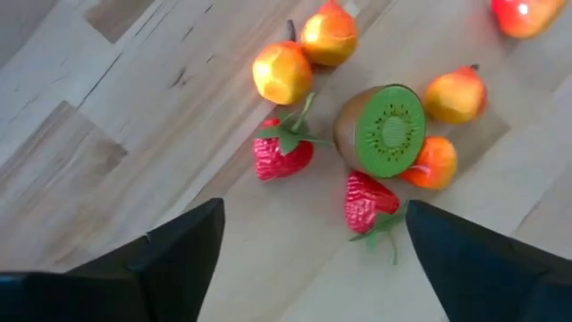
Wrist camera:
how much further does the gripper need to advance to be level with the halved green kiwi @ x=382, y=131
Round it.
4 centimeters
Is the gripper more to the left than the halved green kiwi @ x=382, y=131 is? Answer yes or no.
yes
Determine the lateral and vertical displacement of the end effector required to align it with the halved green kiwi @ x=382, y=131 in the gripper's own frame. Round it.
right 4 centimeters / up 2 centimeters
